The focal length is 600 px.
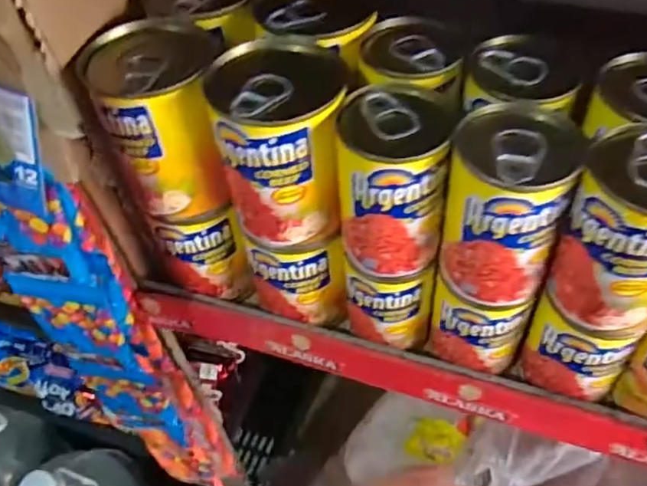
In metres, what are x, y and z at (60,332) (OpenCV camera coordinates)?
(-0.155, 0.053, 0.362)

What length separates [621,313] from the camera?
0.271 metres

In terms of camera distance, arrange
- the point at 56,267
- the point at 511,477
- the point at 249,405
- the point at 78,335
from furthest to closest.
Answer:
1. the point at 249,405
2. the point at 511,477
3. the point at 78,335
4. the point at 56,267

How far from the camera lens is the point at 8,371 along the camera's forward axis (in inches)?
32.86

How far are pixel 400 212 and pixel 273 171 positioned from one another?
0.062 m

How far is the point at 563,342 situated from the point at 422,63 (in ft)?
0.520

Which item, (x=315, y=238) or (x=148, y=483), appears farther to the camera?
(x=148, y=483)

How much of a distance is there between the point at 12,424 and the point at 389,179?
32.78 inches

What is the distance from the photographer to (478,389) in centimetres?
35.0

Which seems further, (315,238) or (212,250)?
(212,250)

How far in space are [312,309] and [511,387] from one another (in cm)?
12.6

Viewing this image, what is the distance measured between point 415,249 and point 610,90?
115 mm

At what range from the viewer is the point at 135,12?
0.338m

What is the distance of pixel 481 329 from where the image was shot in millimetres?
317

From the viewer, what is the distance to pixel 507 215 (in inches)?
9.90

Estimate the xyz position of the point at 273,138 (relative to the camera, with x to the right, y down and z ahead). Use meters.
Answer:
(-0.022, -0.046, 0.268)

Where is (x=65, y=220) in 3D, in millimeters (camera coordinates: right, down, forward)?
(-125, -11, 297)

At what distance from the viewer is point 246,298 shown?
0.418 meters

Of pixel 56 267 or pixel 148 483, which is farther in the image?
pixel 148 483

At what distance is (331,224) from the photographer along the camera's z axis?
0.324 metres

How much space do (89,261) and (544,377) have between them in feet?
0.847

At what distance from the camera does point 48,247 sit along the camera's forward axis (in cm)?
30.0

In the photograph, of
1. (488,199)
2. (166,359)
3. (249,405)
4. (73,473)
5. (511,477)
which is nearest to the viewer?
(488,199)
